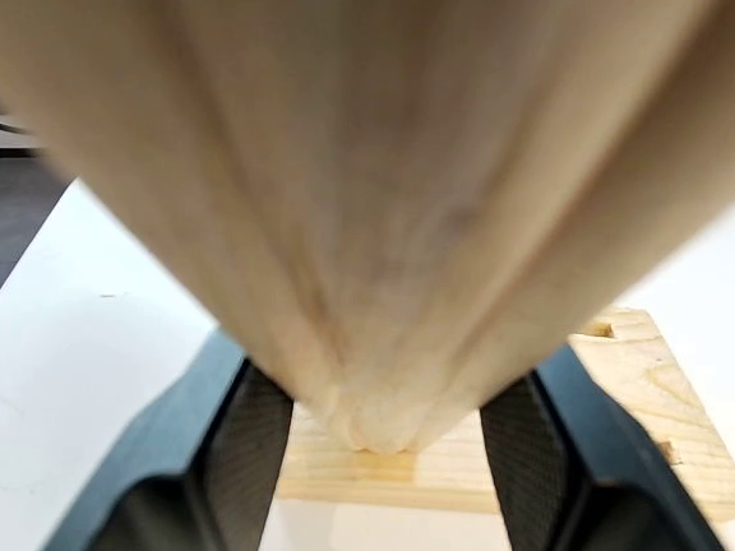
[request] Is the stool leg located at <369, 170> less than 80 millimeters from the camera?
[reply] yes
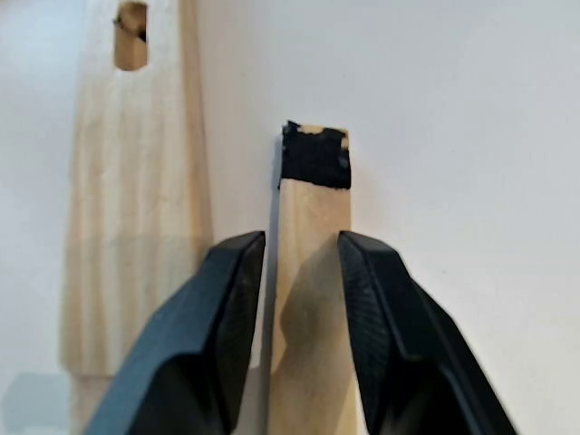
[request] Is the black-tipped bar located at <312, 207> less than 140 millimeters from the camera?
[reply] yes
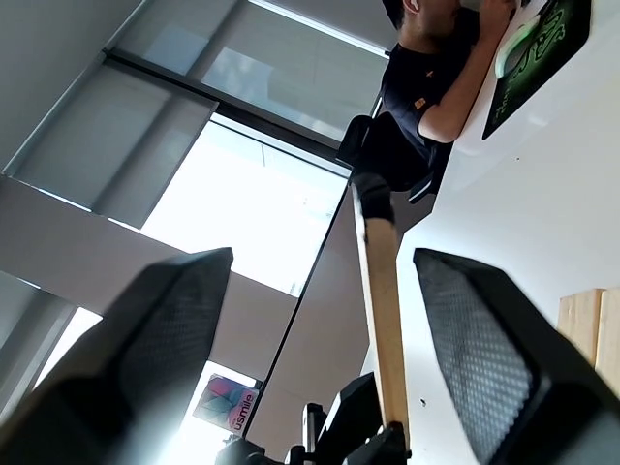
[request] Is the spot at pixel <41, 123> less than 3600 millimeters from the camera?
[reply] yes
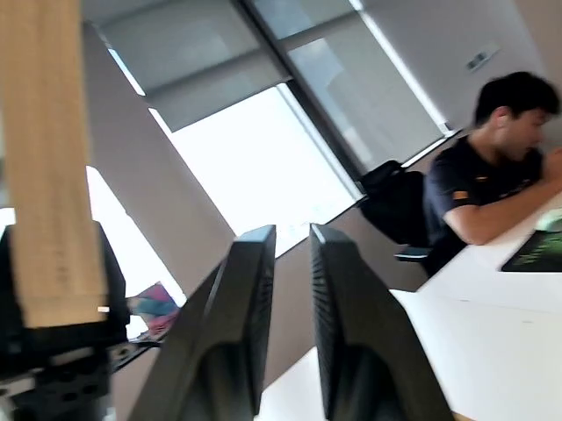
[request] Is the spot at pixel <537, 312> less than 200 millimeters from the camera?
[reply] no
